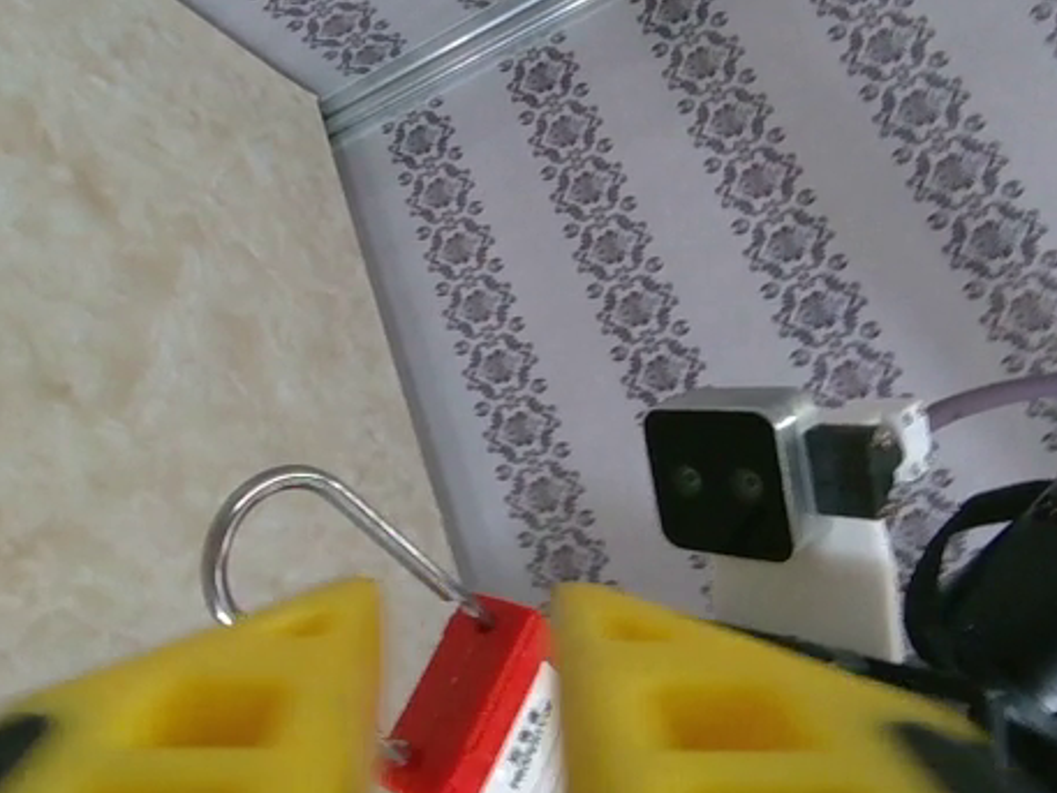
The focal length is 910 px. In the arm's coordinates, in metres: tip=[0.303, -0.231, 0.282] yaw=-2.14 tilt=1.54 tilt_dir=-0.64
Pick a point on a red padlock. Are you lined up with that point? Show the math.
Red padlock: pixel (472, 759)
Where the gripper would land if lowered straight down: left of the image
Error right in the image ≈ 0.065 m
Error up in the image ≈ 0.032 m
Image right, in the arm's axes = (cos(yaw), sin(yaw)) = (cos(-2.14), sin(-2.14)) = (-0.539, -0.842)
Image up, in the arm's axes = (-sin(yaw), cos(yaw)) = (0.842, -0.539)
Move = error right × image right + error up × image up = 0.065 × (-0.539, -0.842) + 0.032 × (0.842, -0.539) = (-0.008, -0.072) m
New position = tip + move = (0.303, -0.231) + (-0.008, -0.072) = (0.295, -0.303) m
Distance to move = √((-0.008)² + (-0.072)²) = 0.072 m
Lined up (within 0.02 m)? 0.072 ≥ 0.02, so no
